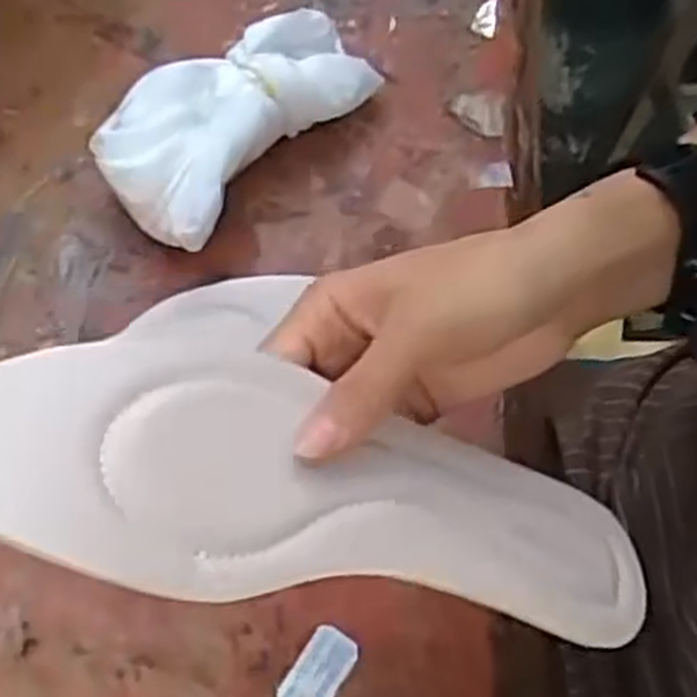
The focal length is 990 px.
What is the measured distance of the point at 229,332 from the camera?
462mm

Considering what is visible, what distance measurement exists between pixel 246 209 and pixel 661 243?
218 mm

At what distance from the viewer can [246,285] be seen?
473 millimetres

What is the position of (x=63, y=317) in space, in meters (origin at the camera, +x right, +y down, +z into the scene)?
(-0.139, -0.015, 0.474)

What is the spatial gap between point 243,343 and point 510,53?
240mm

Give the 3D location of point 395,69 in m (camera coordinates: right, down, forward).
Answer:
(0.026, -0.157, 0.548)

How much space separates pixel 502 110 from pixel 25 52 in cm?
26.9

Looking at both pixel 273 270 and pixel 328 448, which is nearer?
pixel 328 448

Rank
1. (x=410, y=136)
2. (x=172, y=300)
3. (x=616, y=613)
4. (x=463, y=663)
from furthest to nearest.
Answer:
(x=410, y=136)
(x=172, y=300)
(x=463, y=663)
(x=616, y=613)

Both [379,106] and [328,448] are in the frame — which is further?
[379,106]

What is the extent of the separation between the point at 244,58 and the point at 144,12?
104 mm

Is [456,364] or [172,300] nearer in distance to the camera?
[456,364]

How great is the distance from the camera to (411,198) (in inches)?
20.34

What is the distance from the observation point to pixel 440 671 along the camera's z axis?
1.360 ft

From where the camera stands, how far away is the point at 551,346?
35.8 centimetres

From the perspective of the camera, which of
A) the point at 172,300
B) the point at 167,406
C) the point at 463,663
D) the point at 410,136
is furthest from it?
the point at 410,136

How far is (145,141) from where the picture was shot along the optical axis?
0.467 meters

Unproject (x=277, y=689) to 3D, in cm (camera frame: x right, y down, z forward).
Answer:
(-2.9, 14.0, 41.1)

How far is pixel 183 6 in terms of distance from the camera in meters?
0.556

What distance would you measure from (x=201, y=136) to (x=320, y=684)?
252 mm

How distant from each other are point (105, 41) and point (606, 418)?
13.54 inches

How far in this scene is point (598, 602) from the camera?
360 mm

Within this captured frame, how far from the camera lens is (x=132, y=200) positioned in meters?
0.471
